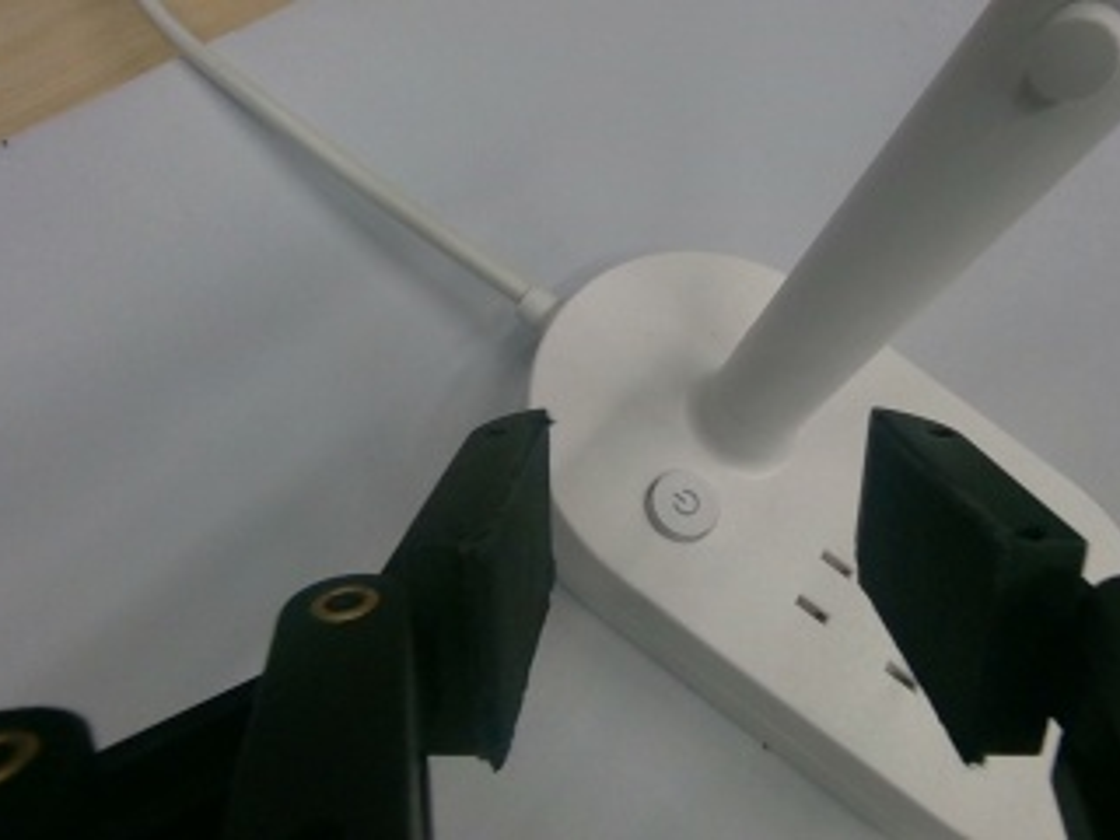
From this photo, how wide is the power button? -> Best guess: 16 mm.
